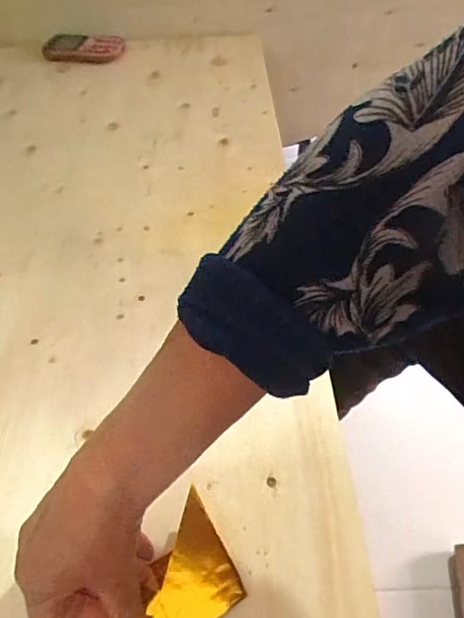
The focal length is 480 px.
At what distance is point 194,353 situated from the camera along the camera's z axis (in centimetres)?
23.7

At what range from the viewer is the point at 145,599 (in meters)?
0.305

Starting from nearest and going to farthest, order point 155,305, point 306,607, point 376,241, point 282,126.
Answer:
point 376,241 → point 306,607 → point 155,305 → point 282,126

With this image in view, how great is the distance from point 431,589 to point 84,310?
0.598 metres

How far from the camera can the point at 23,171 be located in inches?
24.50

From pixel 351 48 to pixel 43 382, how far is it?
82.8cm

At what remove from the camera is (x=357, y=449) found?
771 millimetres

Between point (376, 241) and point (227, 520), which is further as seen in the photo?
point (227, 520)

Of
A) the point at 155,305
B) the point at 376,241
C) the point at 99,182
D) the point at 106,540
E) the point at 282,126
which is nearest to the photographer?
the point at 376,241

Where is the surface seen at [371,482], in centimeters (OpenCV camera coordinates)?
(21.7, 27.1, 75.5)

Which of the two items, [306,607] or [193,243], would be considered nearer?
[306,607]

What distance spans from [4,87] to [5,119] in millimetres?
121

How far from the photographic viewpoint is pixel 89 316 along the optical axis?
0.458 metres

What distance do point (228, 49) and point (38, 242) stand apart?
509 millimetres

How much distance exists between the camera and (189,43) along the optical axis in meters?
0.834

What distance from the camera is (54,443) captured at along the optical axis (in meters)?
0.381

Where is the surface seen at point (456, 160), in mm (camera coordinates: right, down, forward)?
(80, -53, 174)

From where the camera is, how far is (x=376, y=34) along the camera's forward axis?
2.971ft

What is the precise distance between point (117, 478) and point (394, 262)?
0.546ft

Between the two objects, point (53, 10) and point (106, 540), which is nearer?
point (106, 540)

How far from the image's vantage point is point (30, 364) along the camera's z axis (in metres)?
0.426

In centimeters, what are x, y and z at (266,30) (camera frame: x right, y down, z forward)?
(6.2, -49.9, 86.8)

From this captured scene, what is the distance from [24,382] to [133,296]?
4.85 inches
